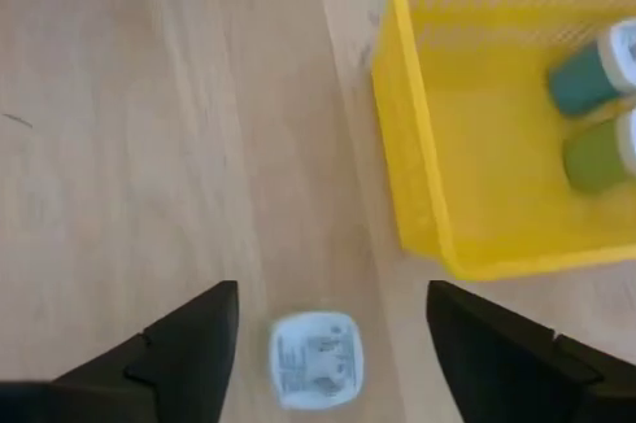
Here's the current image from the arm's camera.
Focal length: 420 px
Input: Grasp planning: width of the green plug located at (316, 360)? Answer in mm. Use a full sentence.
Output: To fit around the green plug located at (316, 360), the fingers should spread 34 millimeters.
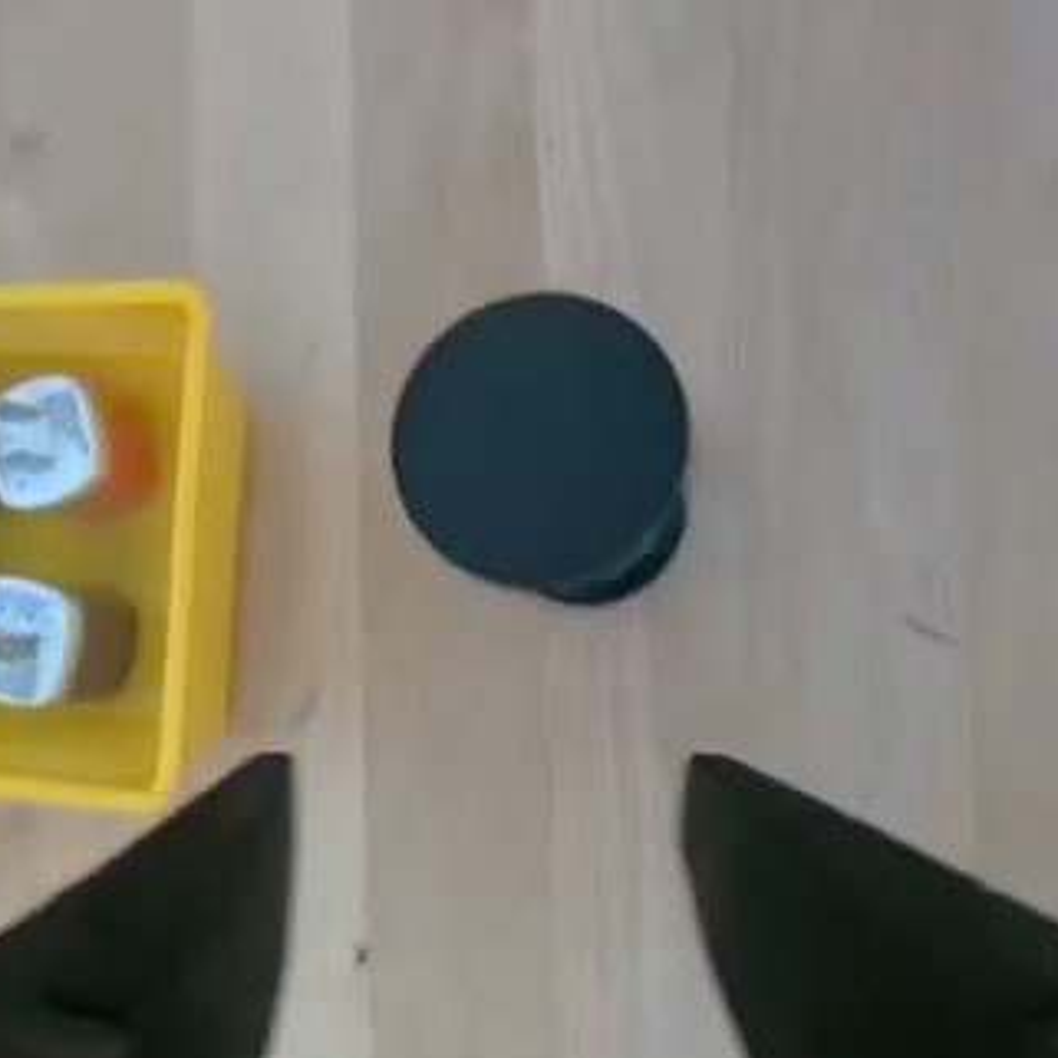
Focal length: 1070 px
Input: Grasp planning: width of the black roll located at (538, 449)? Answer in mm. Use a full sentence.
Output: To fit around the black roll located at (538, 449), the fingers should spread 43 millimeters.
